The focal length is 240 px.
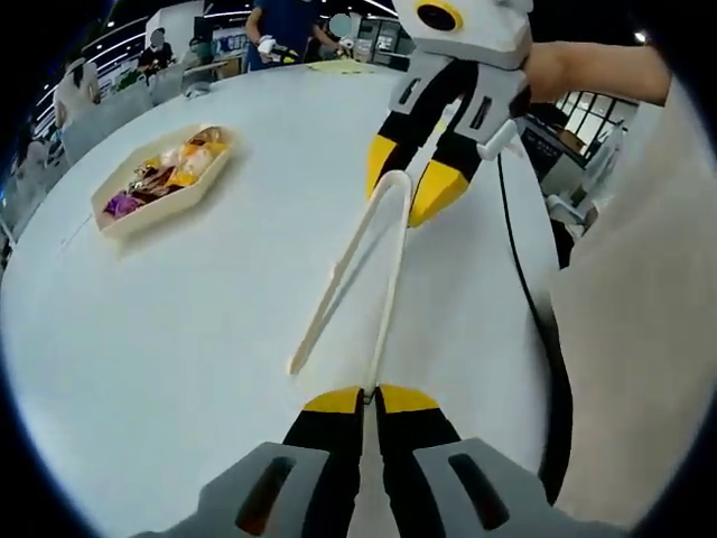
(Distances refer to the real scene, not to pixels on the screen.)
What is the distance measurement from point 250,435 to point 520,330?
212 mm

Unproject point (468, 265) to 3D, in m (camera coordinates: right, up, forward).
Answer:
(0.092, 0.009, 0.196)

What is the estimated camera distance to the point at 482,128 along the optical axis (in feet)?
0.350

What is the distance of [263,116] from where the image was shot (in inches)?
12.65

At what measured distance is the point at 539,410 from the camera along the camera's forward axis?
127 mm

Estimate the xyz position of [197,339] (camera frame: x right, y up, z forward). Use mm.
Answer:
(-106, -40, 119)

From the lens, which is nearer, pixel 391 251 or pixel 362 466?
pixel 362 466

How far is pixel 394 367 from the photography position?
136 mm

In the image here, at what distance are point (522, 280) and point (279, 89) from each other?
678mm

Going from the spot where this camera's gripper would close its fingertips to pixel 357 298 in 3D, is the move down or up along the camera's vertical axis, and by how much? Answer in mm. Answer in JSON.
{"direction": "up", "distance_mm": 35}

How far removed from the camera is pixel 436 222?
219 mm

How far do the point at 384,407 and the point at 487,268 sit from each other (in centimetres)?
16.8

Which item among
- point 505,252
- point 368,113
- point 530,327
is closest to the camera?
point 530,327

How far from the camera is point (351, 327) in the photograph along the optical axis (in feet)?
0.478

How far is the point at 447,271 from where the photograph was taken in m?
0.186

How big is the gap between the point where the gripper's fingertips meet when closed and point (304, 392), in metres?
0.035

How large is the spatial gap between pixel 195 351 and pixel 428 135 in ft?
0.723

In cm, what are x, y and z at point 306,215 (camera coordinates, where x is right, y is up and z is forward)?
(-5.0, 5.0, 19.3)

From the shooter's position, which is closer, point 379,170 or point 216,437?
point 216,437

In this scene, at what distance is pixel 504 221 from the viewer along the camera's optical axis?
0.831ft

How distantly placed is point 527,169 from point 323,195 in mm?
500

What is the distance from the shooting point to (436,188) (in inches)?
5.06

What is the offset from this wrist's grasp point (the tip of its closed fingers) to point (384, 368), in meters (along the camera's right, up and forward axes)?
(0.014, -0.005, 0.010)

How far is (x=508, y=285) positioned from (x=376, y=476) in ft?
0.621

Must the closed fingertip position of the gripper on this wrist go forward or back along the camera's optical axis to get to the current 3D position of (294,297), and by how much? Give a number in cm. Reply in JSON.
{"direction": "forward", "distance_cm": 2.6}

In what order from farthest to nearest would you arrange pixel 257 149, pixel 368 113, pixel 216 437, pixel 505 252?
1. pixel 368 113
2. pixel 257 149
3. pixel 505 252
4. pixel 216 437

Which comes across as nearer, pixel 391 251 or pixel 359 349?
pixel 359 349
